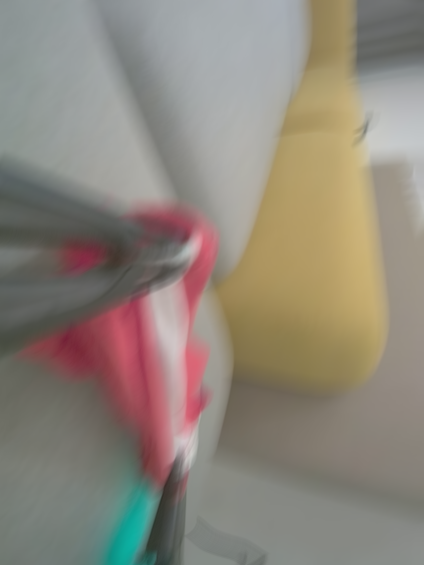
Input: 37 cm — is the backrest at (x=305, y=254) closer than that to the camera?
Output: no
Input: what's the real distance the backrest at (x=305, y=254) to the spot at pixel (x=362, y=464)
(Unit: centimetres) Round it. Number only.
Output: 51
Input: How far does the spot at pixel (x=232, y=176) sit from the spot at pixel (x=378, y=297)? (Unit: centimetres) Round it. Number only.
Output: 45
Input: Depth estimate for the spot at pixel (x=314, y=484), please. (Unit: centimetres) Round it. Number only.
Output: 88
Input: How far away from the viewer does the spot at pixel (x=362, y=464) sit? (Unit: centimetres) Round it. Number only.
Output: 71
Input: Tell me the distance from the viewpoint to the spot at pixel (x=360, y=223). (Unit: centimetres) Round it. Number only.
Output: 83
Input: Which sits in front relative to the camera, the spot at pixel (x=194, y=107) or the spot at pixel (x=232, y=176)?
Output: spot at pixel (x=194, y=107)
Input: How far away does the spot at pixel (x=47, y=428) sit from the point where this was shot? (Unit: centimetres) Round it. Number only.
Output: 19
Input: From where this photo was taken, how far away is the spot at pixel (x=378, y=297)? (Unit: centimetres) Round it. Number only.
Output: 70
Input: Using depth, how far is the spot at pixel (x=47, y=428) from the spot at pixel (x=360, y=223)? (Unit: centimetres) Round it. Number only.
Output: 88
